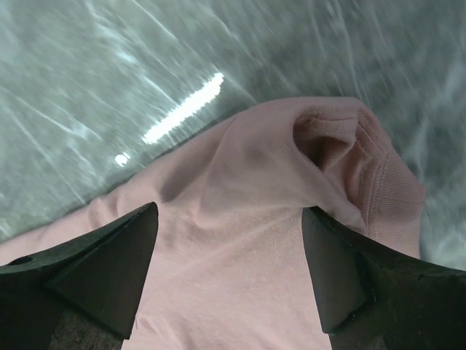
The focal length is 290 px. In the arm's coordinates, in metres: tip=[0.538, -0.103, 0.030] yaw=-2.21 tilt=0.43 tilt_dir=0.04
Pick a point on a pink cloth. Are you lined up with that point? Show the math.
Pink cloth: pixel (228, 286)
Going straight down, the gripper lands at: (228, 209)
Offset right in the image: about -0.004 m
Offset up in the image: about -0.069 m
Image right, in the arm's axes = (cos(yaw), sin(yaw)) = (cos(-2.21), sin(-2.21)) = (-0.597, -0.803)
Image up, in the arm's axes = (-sin(yaw), cos(yaw)) = (0.803, -0.597)
Move = offset right * image right + offset up * image up = -0.004 * (-0.597, -0.803) + (-0.069) * (0.803, -0.597) = (-0.053, 0.044) m
Goal = tip + move = (0.538, -0.103) + (-0.053, 0.044) = (0.485, -0.059) m
Distance to move = sqrt((-0.053)^2 + 0.044^2) = 0.069 m
Lined up (within 0.02 m)? 0.069 >= 0.02, so no
